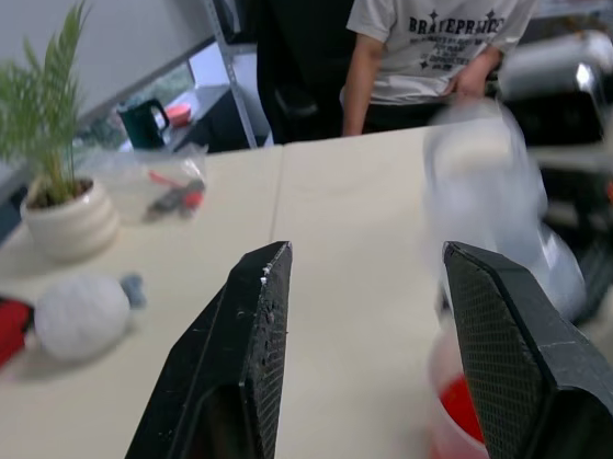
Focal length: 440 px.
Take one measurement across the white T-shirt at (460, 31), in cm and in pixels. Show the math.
True size ~ 43.1 cm
Edge pixels: (356, 31), (523, 31)
Apparent size = 523 - 356 = 167 px
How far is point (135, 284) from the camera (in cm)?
40.3
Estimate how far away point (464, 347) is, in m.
0.09
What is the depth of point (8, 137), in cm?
42.9
